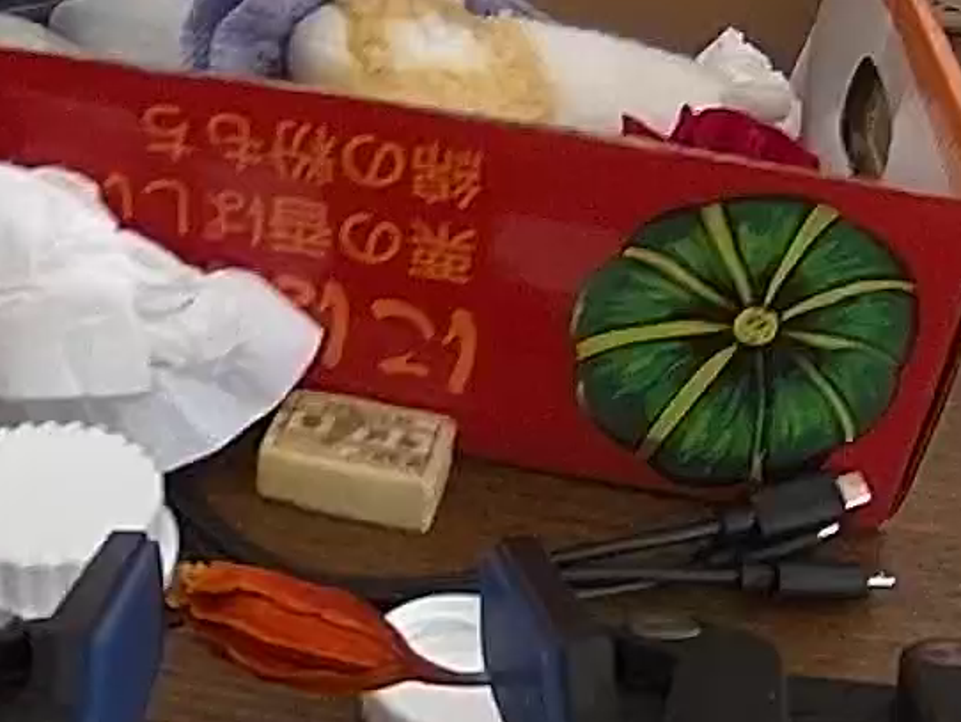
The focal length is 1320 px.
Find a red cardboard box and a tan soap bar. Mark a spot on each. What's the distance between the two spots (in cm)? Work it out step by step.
Red cardboard box: pixel (144, 197), depth: about 23.3 cm
Tan soap bar: pixel (357, 462), depth: about 22.6 cm
Gap in the image plane: about 5.9 cm
Depth gap = 23.3 - 22.6 = 0.7 cm
Straight-line distance = sqrt(gap in the image plane^2 + depth gap^2) = sqrt(5.9^2 + 0.7^2) = 5.9 cm
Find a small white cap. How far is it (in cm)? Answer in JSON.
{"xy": [444, 703], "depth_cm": 18.0}
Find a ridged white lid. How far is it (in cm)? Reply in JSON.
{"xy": [46, 525], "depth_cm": 19.8}
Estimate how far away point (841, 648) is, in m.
0.204
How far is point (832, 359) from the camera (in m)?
0.214
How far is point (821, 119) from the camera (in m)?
0.368
